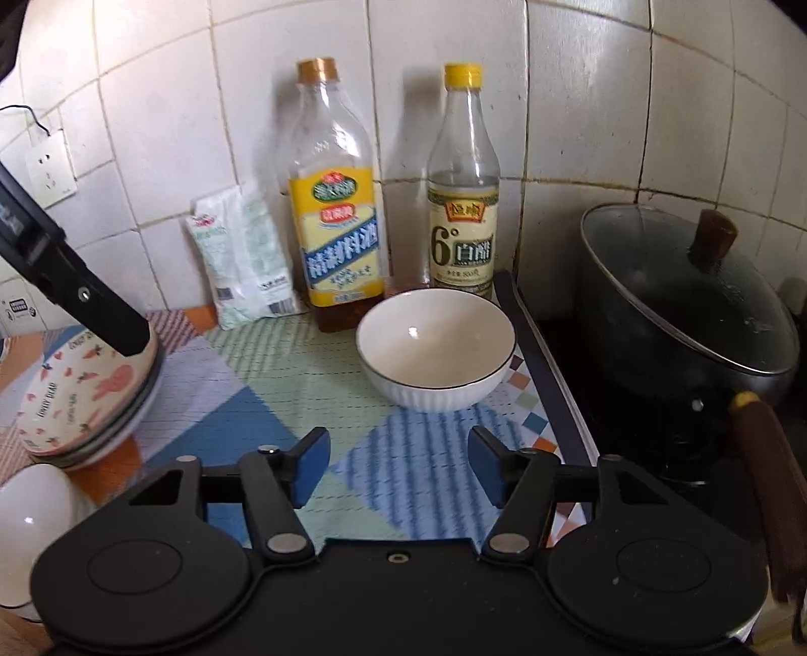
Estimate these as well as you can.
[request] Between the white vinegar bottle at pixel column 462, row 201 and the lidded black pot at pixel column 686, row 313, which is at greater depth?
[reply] Probably the white vinegar bottle.
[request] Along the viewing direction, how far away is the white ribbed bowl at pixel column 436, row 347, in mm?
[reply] Maybe 310 millimetres.
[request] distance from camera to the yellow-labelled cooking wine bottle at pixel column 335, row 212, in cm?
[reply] 30.0 centimetres, roughly.
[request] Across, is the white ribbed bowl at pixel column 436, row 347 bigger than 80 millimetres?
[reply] yes
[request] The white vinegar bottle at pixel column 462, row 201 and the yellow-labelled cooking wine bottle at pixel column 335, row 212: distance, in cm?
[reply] Looks like 10.6 centimetres.
